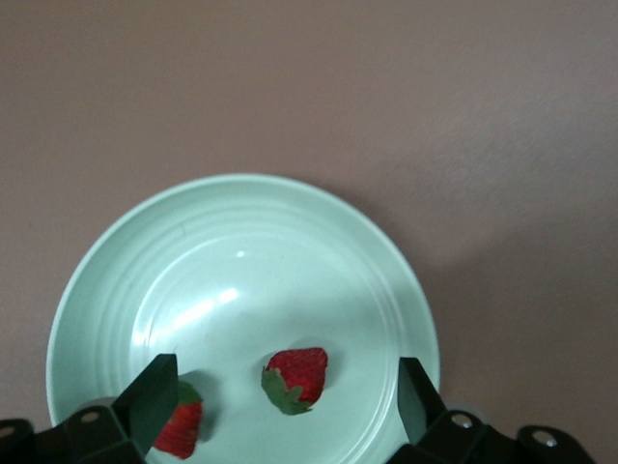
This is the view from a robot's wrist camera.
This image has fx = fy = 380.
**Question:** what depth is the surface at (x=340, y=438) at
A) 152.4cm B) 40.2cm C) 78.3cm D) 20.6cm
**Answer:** D) 20.6cm

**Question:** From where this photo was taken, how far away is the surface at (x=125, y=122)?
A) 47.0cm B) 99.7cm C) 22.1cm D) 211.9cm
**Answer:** C) 22.1cm

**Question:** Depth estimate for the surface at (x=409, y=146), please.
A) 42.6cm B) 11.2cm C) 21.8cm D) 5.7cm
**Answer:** C) 21.8cm

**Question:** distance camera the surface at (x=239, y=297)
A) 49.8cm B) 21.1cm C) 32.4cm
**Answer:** B) 21.1cm

